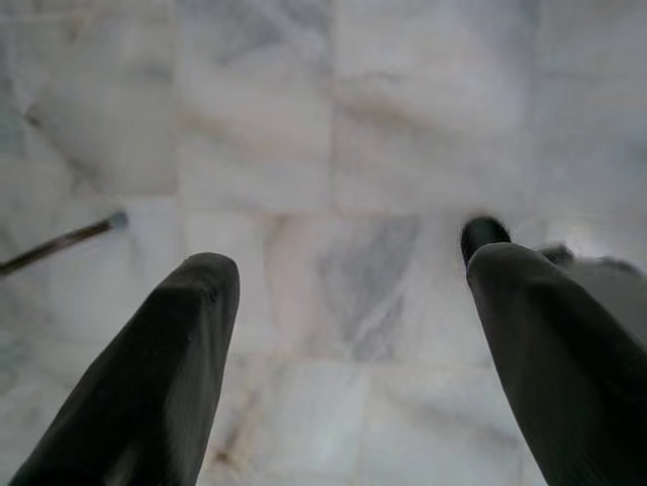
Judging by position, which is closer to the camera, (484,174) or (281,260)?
(484,174)

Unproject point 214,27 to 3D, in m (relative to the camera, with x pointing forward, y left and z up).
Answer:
(0.638, 0.180, 0.340)

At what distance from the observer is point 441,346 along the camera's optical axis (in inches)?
25.46

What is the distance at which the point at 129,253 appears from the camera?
775 millimetres

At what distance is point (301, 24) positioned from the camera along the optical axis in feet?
1.988

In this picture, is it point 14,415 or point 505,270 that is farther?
point 14,415

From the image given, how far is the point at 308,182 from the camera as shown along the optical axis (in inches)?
25.45

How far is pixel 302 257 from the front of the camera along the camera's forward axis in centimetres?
66.9

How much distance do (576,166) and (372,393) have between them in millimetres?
465

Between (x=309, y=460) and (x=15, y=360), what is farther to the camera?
(x=15, y=360)

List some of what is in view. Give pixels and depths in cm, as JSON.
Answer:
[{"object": "marble floor", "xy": [355, 131], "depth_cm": 61.8}]

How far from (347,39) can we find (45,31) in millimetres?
639

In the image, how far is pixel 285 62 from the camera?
62.2cm

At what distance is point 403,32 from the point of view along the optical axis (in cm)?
57.7

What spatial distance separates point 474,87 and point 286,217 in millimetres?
337

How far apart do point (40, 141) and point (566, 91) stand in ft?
3.115

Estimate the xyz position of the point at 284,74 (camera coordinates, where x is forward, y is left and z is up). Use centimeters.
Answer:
(62.5, 6.8, 26.0)

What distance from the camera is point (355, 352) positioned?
681 millimetres
